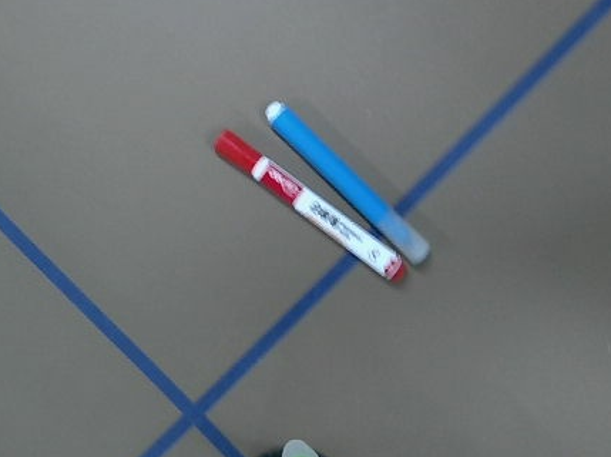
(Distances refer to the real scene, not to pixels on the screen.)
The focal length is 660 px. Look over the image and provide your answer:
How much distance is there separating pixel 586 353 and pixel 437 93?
191mm

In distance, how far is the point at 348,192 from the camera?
0.419 metres

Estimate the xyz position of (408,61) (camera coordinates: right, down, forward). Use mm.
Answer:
(66, -107, 421)

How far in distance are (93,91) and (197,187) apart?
0.095 metres

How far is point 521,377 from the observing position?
0.436 m

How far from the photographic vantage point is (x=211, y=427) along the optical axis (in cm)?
44.4

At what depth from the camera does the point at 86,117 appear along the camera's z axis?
16.87 inches

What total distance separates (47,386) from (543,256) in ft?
1.113

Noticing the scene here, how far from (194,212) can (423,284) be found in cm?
15.7

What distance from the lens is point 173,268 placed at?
17.16 inches

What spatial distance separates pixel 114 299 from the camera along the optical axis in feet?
1.438

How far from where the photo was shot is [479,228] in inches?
16.87

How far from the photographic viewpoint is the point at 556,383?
436mm

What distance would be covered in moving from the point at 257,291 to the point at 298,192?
7.2cm

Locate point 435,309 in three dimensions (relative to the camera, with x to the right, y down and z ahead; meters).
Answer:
(0.083, 0.052, 0.434)

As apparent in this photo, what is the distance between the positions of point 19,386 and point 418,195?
0.979 feet

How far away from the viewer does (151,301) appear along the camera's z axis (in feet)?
1.437

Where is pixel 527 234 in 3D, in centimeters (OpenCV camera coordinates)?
(14.1, 0.3, 42.8)
